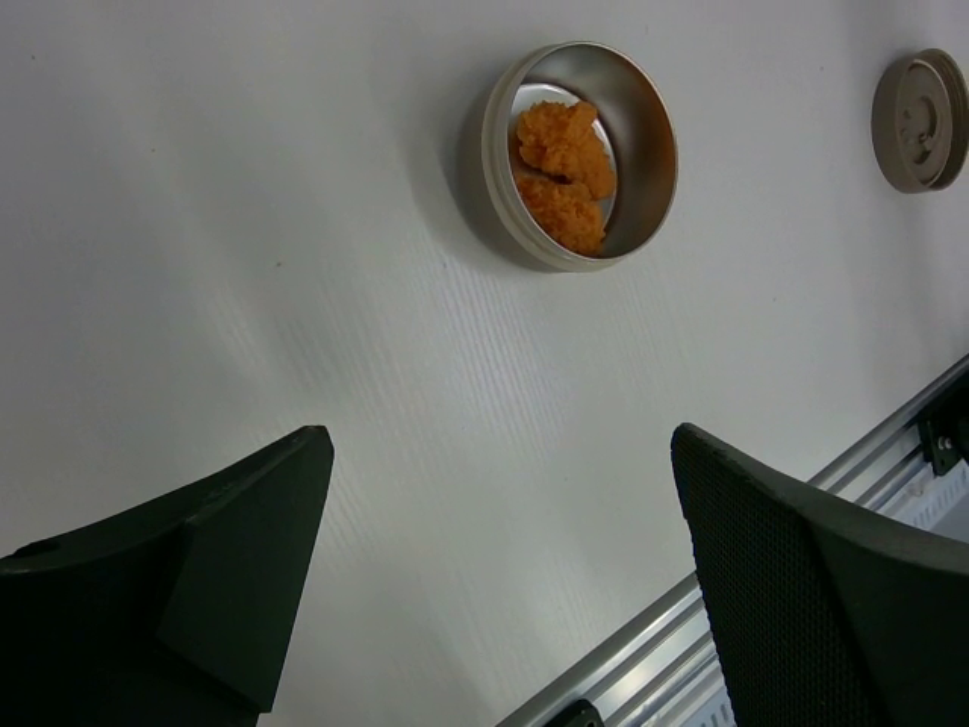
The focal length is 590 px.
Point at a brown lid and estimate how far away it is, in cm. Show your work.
Pixel: (919, 109)
Edges: (920, 52), (920, 191)
Size in pixels = 191 − 52 = 139 px
Real size ≈ 11.5 cm
Depth = focal length × real size ÷ size in pixels = 590 × 11.5 ÷ 139 = 48.8 cm
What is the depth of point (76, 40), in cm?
24.0
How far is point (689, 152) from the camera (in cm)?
39.6
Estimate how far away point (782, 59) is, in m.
0.431
